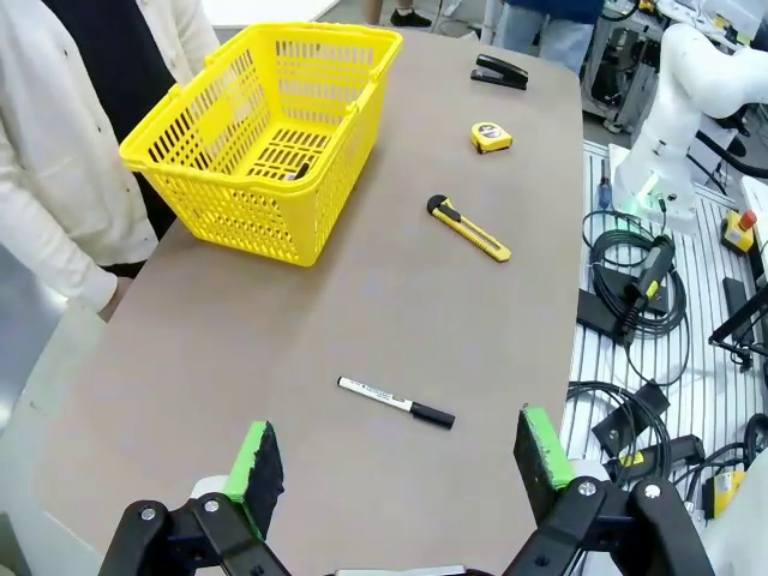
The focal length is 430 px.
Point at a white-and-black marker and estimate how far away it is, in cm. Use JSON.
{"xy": [420, 411], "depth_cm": 46.0}
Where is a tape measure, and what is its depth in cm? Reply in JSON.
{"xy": [489, 137], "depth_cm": 68.4}
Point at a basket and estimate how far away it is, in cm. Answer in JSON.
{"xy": [255, 150], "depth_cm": 67.3}
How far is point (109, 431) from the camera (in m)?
0.441
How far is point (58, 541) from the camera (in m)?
1.022
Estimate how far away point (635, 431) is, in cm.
56.6
